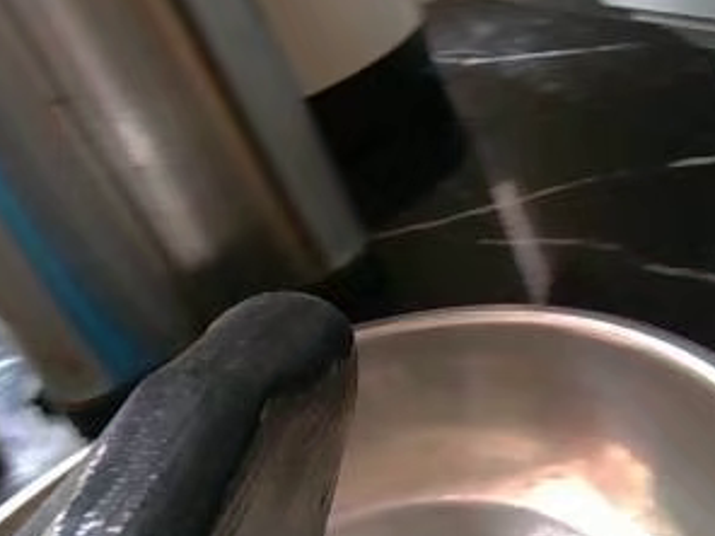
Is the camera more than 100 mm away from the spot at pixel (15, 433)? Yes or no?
yes
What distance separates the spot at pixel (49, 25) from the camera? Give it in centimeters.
About 24.5 cm from the camera.
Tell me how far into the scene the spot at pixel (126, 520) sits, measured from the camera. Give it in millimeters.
Close to 62 mm.
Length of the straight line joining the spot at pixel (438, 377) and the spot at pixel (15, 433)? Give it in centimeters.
Somewhere around 16.0 cm.
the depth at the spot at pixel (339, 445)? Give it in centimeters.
It's about 9.8 cm away.
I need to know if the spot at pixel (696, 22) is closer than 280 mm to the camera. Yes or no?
no
